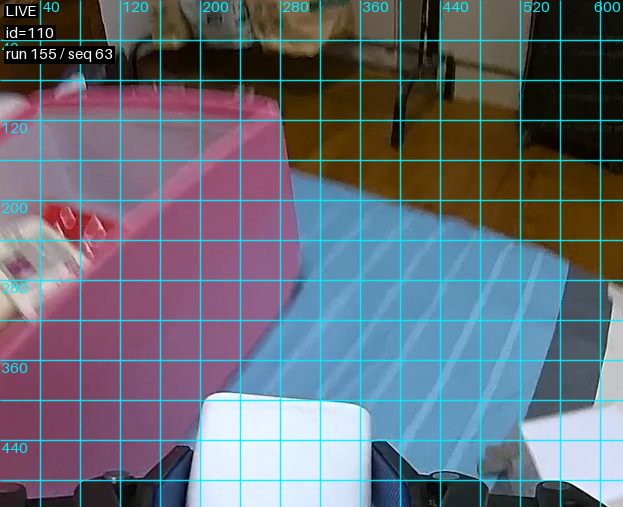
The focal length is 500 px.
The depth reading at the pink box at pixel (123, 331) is 15.6 centimeters.
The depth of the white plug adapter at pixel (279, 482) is 11.3 centimeters.
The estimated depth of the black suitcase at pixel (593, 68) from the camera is 107.8 centimeters.
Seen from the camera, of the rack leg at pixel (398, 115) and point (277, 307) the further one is the rack leg at pixel (398, 115).
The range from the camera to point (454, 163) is 121.2 centimeters.
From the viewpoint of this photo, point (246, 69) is 168.1 centimeters away.
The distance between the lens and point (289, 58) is 172.8 centimeters.
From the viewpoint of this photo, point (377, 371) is 24.7 centimeters away.
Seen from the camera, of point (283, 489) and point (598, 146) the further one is point (598, 146).
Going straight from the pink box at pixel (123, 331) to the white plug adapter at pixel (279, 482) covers 7.6 centimeters.
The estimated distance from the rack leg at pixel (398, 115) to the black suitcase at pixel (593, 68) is 52.9 centimeters.
